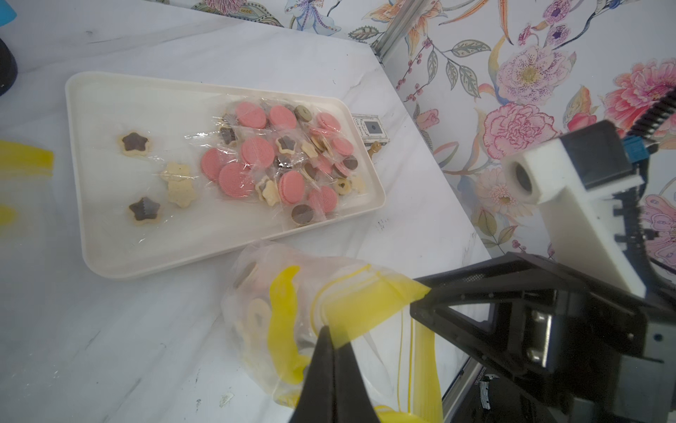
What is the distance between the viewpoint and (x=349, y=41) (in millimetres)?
631

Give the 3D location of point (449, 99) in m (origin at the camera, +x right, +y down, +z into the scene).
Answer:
(0.306, -0.266, 0.631)

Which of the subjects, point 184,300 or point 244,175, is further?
point 244,175

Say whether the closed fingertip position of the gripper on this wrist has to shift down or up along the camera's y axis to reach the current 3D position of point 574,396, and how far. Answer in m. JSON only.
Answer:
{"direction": "down", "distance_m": 0.036}

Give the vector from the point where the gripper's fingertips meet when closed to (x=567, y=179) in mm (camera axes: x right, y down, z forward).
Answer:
(118, -63, 24)

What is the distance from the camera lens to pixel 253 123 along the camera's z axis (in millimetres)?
338

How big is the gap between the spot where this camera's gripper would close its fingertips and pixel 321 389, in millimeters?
31

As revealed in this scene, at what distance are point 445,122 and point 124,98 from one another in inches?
26.63

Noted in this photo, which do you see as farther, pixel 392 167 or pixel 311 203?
pixel 392 167

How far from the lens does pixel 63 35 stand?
0.285 metres

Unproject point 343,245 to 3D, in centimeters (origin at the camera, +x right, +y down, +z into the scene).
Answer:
(1.3, 5.7, 37.1)

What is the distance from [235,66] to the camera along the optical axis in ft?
1.314

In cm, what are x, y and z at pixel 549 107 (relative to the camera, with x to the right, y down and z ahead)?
(44.6, -19.1, 49.0)

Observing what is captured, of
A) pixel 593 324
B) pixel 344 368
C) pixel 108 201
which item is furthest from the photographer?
pixel 108 201

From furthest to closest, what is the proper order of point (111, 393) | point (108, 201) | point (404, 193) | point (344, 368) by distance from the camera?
point (404, 193)
point (108, 201)
point (111, 393)
point (344, 368)

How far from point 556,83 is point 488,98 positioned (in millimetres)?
122

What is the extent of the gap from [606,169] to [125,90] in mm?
439

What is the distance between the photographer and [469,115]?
60.5 cm

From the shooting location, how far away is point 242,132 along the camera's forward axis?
1.033 feet

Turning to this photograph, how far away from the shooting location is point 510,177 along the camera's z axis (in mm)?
152

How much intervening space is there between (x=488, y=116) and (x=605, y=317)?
0.584m

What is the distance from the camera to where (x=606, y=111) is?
433mm

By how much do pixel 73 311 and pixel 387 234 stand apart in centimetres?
39.4

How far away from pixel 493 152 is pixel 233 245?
0.616 m

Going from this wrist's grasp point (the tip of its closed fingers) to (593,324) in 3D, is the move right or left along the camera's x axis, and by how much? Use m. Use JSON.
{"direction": "right", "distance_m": 0.124}

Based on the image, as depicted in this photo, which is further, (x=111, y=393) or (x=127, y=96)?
(x=127, y=96)

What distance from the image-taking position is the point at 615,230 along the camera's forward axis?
0.370 feet
